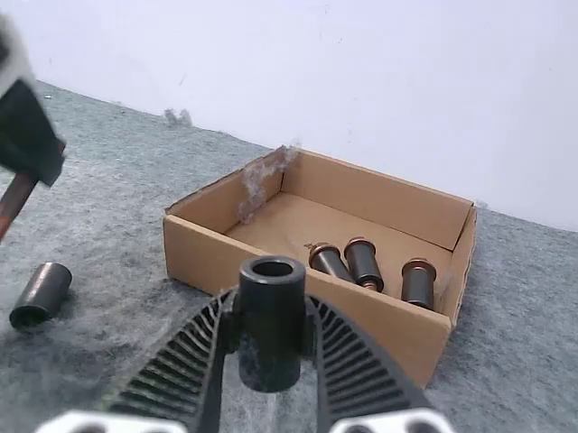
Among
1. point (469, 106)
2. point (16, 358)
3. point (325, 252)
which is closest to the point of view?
point (16, 358)

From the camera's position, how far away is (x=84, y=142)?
432 mm

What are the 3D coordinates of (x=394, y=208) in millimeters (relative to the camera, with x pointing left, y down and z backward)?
(-90, -4, -337)

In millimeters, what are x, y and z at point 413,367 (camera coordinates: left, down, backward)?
(-64, 76, -203)

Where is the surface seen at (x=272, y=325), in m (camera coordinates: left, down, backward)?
(0.003, 0.030, -0.109)

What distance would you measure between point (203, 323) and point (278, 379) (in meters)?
0.030

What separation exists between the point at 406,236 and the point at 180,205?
0.612 feet

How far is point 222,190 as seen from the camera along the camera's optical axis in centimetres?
29.3

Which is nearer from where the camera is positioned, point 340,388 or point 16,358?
point 340,388

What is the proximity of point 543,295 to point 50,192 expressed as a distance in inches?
15.17

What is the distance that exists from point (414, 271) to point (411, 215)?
78 millimetres

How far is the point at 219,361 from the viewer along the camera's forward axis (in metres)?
0.099

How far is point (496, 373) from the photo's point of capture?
225 millimetres

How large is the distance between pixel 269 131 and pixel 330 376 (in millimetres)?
417

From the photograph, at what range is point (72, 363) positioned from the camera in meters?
0.200

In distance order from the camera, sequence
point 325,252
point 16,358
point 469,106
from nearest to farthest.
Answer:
1. point 16,358
2. point 325,252
3. point 469,106

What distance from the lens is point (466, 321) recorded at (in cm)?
25.8

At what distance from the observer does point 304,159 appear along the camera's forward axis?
1.165 ft

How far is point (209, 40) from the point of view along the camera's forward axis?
1.506 feet

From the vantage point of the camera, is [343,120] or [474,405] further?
[343,120]

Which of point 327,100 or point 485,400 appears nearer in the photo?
point 485,400

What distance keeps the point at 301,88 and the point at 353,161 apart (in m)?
0.099

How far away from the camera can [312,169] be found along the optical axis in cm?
35.6
